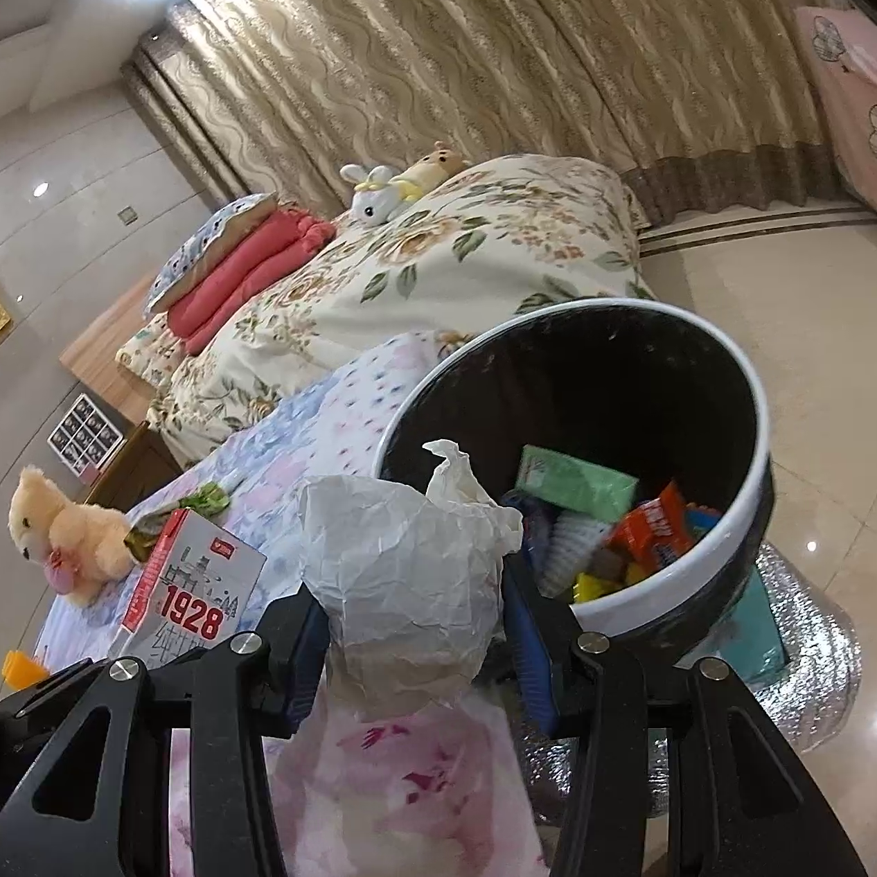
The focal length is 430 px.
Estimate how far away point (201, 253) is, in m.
1.09
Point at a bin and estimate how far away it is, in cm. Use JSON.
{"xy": [744, 525], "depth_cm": 11.9}
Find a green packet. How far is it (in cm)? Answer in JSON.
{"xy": [576, 486], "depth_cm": 26.7}
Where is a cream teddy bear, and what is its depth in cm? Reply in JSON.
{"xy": [59, 533], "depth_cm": 40.0}
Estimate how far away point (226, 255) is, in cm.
113.0
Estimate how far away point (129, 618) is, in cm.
14.7
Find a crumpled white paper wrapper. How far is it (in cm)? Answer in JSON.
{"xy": [406, 571], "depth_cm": 9.2}
